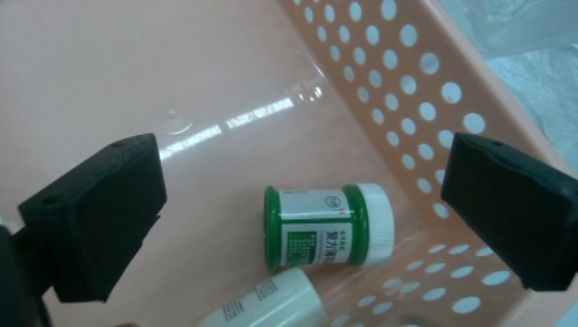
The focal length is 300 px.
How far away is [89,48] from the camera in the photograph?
174mm

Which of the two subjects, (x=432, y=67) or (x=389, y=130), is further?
(x=389, y=130)

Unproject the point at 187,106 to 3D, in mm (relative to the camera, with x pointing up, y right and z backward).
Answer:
(33, -59, -172)

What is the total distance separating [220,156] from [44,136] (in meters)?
0.092

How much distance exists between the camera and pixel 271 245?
4.94 inches

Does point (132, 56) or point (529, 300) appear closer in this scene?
point (529, 300)

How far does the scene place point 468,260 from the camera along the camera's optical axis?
0.389 ft

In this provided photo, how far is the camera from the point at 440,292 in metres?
0.109

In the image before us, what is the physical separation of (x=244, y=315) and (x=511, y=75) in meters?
0.241

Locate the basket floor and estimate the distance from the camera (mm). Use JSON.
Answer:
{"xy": [205, 67], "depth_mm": 180}

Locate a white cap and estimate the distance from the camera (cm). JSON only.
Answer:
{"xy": [376, 224], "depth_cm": 12.6}

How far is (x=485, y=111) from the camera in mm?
109

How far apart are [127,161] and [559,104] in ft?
0.917

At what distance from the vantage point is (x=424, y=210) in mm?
164

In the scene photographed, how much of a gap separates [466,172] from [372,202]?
52mm

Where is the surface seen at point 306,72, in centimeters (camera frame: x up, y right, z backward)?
(5.8, 1.1, -18.8)

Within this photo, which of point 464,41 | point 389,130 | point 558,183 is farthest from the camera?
point 389,130

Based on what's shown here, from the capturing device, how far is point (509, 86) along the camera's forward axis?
0.213 meters

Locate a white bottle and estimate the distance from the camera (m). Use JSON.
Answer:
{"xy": [273, 303], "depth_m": 0.122}

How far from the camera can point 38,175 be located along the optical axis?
0.150 metres
